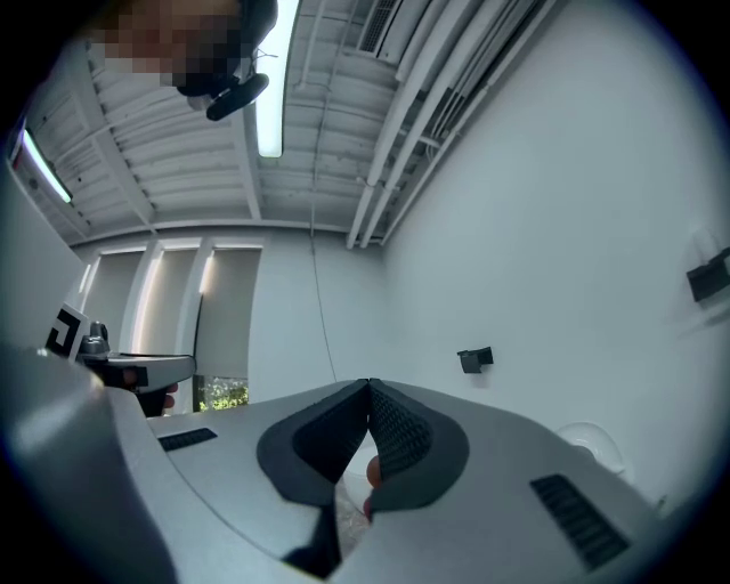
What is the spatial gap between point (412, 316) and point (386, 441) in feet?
5.452

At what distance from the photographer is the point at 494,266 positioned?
874mm

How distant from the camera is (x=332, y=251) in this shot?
7.694 ft

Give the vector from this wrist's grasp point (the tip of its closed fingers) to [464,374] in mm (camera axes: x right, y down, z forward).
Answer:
(655, 489, 884)

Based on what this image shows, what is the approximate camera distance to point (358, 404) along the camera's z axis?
0.092 metres

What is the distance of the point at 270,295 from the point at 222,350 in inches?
31.92

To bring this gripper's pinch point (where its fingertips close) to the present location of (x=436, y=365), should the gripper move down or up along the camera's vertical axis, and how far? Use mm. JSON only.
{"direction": "down", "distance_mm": 527}

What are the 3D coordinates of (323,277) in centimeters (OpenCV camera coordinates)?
(-53.6, -18.6, 210.6)

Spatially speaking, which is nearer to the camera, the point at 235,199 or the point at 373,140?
the point at 373,140

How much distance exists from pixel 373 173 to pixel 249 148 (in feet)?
4.090

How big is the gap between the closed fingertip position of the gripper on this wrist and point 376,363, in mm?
1819

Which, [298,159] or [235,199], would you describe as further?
[235,199]

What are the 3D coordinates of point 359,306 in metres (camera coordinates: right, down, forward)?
(-0.080, 0.163, 2.061)

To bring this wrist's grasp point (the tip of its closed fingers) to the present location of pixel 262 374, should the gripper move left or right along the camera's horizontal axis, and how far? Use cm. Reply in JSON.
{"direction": "left", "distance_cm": 97.9}

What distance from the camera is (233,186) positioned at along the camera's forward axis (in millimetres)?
1590

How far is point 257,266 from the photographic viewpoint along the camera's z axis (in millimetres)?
2026

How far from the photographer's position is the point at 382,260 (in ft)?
8.257

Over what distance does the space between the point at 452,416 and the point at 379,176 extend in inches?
72.59

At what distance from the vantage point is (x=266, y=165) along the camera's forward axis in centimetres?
152.7

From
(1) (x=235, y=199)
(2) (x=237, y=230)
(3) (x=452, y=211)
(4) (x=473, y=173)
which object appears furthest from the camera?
(2) (x=237, y=230)

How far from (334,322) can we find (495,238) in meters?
1.644

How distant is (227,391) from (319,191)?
2555 millimetres

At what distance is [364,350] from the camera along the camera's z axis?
1.813 meters

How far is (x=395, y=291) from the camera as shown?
81.15 inches

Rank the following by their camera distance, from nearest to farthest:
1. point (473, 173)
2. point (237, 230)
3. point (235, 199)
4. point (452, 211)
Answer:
point (473, 173) < point (452, 211) < point (235, 199) < point (237, 230)

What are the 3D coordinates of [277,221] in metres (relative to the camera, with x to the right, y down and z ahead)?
(-1.195, -0.955, 2.087)
